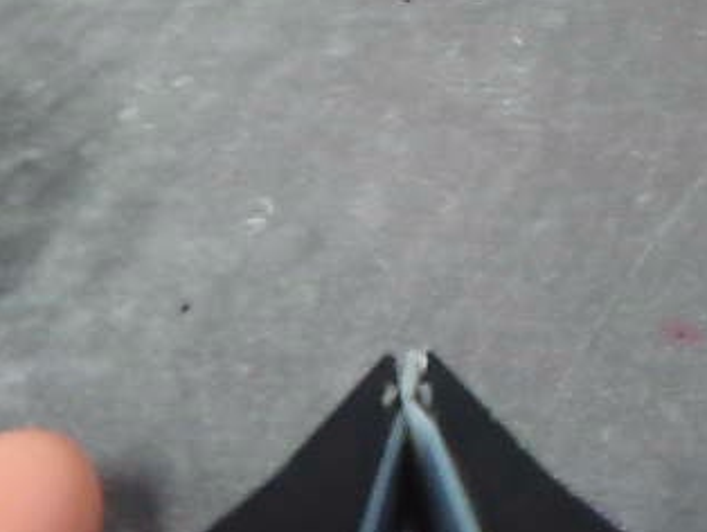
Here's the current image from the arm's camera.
farther from viewpoint point x=316, y=21 vs point x=203, y=251: point x=316, y=21
point x=138, y=66 distance to camera: 0.49 metres
larger camera distance point x=365, y=280 or point x=692, y=501: point x=365, y=280
